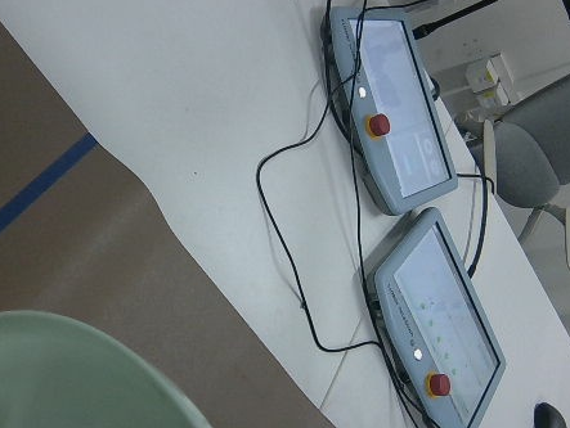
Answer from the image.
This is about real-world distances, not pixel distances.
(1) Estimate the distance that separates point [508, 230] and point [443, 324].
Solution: About 400 millimeters
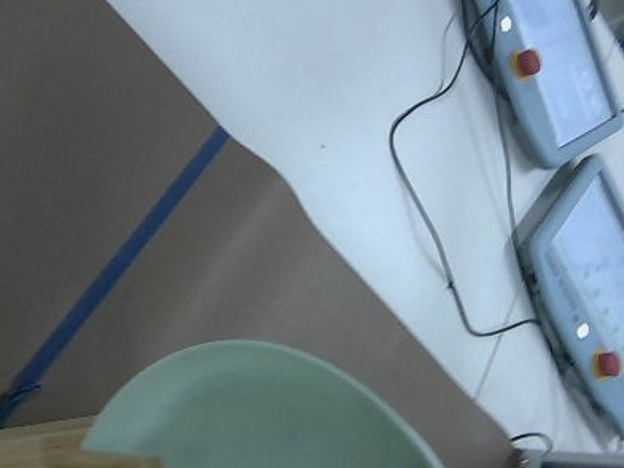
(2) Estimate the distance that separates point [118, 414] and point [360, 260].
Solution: About 422 millimeters
